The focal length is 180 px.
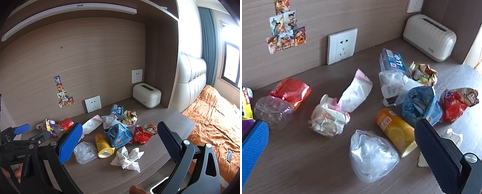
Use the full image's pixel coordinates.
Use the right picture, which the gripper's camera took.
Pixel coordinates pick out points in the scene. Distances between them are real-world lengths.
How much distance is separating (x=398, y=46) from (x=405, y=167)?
39.6 centimetres

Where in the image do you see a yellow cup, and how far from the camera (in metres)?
(396,131), 0.305 metres

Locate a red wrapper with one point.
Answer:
(456, 103)

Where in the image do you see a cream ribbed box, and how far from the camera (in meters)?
[429,37], 0.512 meters

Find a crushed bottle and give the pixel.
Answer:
(274, 111)

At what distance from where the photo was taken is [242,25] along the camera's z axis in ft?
0.777

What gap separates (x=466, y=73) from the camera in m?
0.535

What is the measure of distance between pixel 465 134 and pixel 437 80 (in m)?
0.181

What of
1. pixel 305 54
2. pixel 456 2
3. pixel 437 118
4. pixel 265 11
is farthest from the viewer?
pixel 456 2

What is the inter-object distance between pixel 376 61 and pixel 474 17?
14.33 inches

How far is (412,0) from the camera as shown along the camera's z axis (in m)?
0.504

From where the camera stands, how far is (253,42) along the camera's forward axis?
0.274m

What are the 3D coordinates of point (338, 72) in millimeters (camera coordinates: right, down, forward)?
(-57, -60, 436)

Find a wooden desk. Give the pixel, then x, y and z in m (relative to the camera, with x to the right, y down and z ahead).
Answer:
(296, 191), at (-0.096, 0.153, 0.239)

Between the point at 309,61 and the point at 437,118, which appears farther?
the point at 309,61

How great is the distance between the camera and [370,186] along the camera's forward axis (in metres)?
0.269

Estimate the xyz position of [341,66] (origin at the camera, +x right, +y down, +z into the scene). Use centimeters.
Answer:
(-5.2, -7.9, 45.2)

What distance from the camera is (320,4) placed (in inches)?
12.47

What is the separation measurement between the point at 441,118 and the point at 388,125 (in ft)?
0.421

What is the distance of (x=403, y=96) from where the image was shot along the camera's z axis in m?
0.371

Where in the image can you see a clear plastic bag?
[371,155]

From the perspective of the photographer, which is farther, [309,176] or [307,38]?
[307,38]

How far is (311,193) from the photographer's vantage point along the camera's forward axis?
244 millimetres
